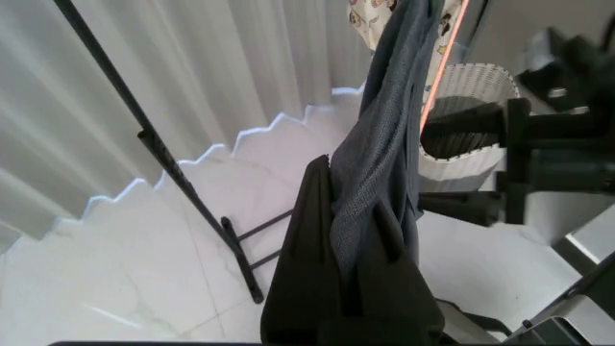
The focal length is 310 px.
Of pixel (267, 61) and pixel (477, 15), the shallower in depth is pixel (267, 61).
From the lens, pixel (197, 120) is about 1.48 m away.
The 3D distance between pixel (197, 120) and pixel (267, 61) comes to 0.44 m.
